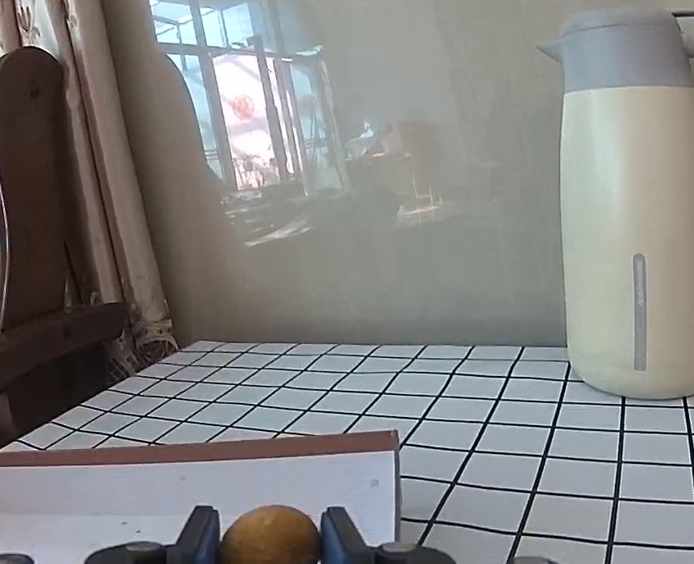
### Estimate how far from the lens pixel (2, 336) is. Give it in centimetres.
56.8 centimeters

### Guess how far pixel (132, 478) is from the lens. Give it in centimetres.
31.8 centimeters

### Checking: how far is pixel (10, 492) from my camera right now? Give it in centimetres.
32.8 centimeters

### Pixel (175, 202) — depth? Give it in centimetres.
71.2 centimeters

